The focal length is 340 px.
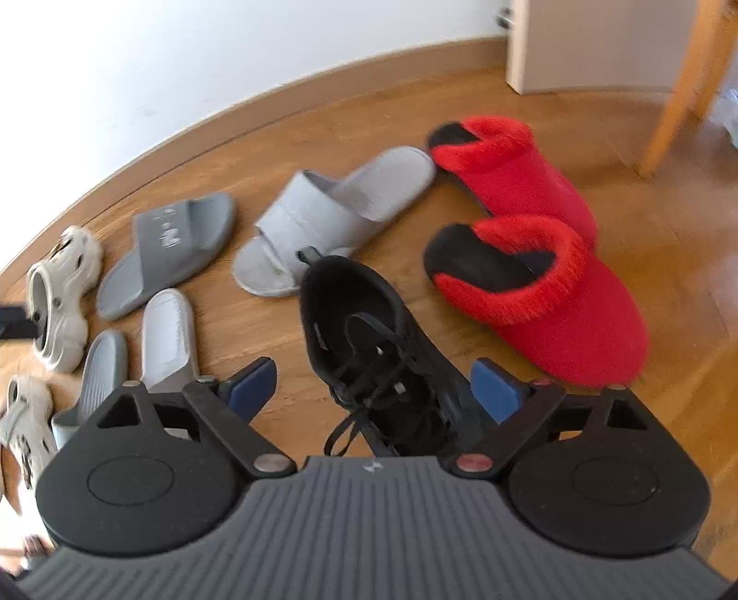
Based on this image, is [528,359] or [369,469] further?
[528,359]

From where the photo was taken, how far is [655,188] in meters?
0.363

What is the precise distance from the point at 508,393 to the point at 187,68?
0.539 m

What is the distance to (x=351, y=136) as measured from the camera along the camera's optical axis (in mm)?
473

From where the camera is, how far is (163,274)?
37.9 centimetres

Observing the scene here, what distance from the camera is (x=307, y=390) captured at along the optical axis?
32.6cm

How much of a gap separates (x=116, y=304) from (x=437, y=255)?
0.435 m

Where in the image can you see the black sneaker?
(369, 342)

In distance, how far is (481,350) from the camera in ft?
1.022

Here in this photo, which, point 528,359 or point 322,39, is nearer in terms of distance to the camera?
point 528,359

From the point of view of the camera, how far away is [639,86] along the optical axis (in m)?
0.435

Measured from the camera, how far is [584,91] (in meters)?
0.460

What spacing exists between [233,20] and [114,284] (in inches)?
16.29

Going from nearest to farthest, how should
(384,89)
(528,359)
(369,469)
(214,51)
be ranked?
(369,469), (528,359), (214,51), (384,89)

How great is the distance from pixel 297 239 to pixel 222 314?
0.135 m

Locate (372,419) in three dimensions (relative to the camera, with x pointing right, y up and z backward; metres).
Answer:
(-0.001, -0.097, -0.229)

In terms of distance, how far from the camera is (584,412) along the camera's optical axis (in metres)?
0.074

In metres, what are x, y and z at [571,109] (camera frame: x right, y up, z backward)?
(0.324, 0.280, -0.446)
